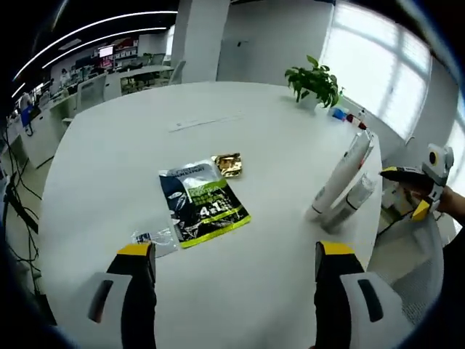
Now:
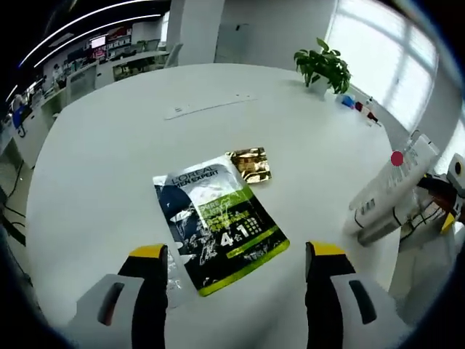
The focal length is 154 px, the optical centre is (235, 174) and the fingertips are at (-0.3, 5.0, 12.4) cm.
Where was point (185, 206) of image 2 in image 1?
[179, 189]
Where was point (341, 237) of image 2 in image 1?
[303, 223]
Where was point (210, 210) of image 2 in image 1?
[195, 192]
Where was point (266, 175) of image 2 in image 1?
[238, 172]
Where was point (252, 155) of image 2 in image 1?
[230, 158]
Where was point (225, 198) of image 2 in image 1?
[207, 185]
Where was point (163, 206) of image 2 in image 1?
[164, 189]
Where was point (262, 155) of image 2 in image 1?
[238, 158]
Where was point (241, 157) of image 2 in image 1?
[222, 159]
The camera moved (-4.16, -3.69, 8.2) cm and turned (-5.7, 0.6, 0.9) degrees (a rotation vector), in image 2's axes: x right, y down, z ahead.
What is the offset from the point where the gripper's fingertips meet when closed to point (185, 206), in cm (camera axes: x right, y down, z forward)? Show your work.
Same point in image 1: (179, 189)
Lens distortion: small
Corrected for the turn = (179, 189) rotated by (5.7, -0.6, -0.9) degrees = (178, 175)
Parallax in y = 175 − 206 = -31 px
Pixels from centre = 175 − 174 = 1 px
Depth = (focal length × move down − pixels from centre × move ahead) / parallax = (154 × (-3.69) − 1 × 8.2) / (-31) = (-568.26 − 8.2) / (-31) = -576.46 / (-31) = 18.6 cm
Right of the camera ≈ -6.4 cm
Down from the camera ≈ 4.1 cm
Offset = (right, down, depth) − fingertips = (-6.4, 4.1, 18.6) − (-0.3, 5.0, 12.4) = (-6.1, -0.9, 6.2) cm
Between the fingers? no
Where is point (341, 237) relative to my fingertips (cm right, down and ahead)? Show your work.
Same point in image 1: (303, 223)
Lens distortion: too large to triangulate
Depth by eye ≈ 17.9 cm
Right of the camera ≈ 16.3 cm
Down from the camera ≈ 9.7 cm
Offset = (right, down, depth) − fingertips = (16.3, 9.7, 17.9) − (-0.3, 5.0, 12.4) = (16.6, 4.7, 5.5) cm
Between the fingers? no
